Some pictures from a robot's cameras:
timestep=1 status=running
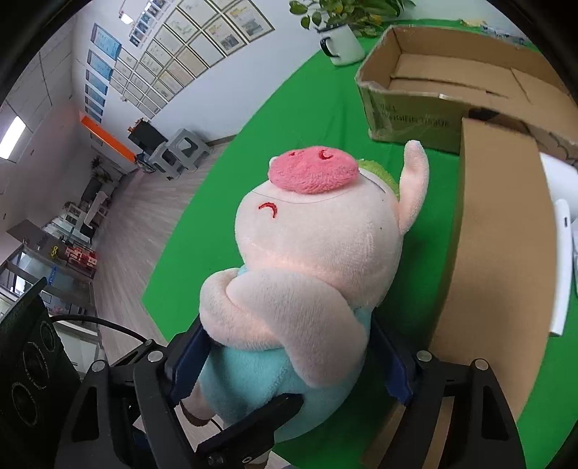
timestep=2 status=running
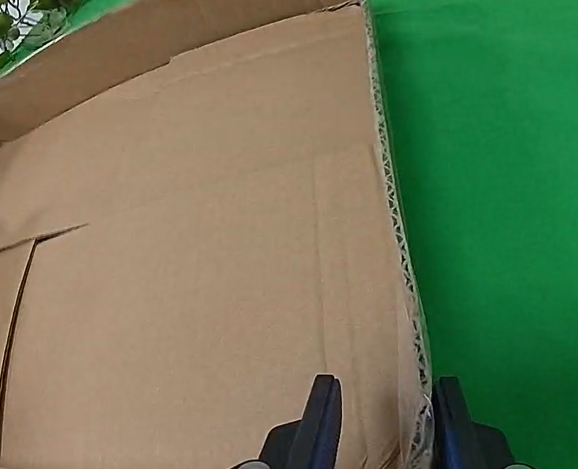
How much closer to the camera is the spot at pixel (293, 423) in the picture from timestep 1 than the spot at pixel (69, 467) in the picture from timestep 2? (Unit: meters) 0.130 m
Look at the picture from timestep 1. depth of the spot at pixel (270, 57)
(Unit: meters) 1.220 m
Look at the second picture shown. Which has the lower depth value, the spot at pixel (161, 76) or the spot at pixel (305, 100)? the spot at pixel (305, 100)
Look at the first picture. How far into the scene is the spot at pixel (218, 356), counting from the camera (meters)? 0.083 m
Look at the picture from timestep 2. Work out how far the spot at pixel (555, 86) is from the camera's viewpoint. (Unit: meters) 0.237 m
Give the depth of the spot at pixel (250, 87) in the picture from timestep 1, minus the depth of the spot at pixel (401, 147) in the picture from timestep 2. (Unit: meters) 1.341 m
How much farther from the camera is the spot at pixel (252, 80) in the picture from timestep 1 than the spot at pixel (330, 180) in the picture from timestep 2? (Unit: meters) 1.273 m
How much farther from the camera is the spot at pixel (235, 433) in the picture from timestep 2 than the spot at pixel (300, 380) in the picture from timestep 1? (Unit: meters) 0.110 m
